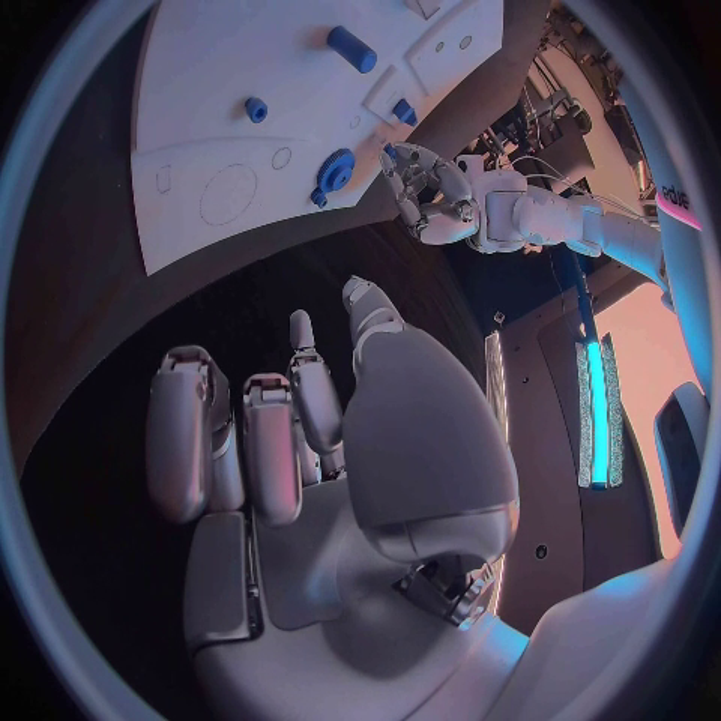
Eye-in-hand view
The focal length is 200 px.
<question>From the viewpoint of this shot, is pixel <370, 184> under 860 mm away? Format: JSON</question>
<answer>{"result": true}</answer>
<question>Estimate the distance that separates pixel <370, 184> and pixel <305, 173>. [millimeters] Format: JSON</question>
<answer>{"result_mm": 201}</answer>
<question>Which lies at the greater depth: pixel <274, 176> or pixel <286, 220>? Format: JSON</question>
<answer>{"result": "pixel <286, 220>"}</answer>
<question>Please identify which of pixel <190, 248> and pixel <284, 177> is nearest the camera. Format: JSON</question>
<answer>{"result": "pixel <190, 248>"}</answer>
<question>How far does pixel <305, 173> lie from the point of view of this shot? [millimeters] Format: JSON</question>
<answer>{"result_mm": 208}</answer>
<question>What distance separates pixel <250, 194> from the camera? [millimeters] Format: JSON</question>
<answer>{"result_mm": 174}</answer>
<question>Pixel <250, 194> to pixel <190, 248>, how far? [millimeters] Format: JSON</question>
<answer>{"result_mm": 80}</answer>
